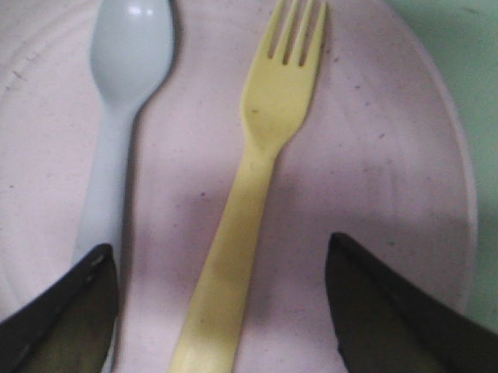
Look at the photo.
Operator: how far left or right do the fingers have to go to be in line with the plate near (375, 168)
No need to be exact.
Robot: To be in line with the plate, the fingertips should slide 0.06 m to the right.
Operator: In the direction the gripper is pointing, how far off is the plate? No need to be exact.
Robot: Moving straight along its axis, the tool tip reaches the level of the plate after 0.05 m.
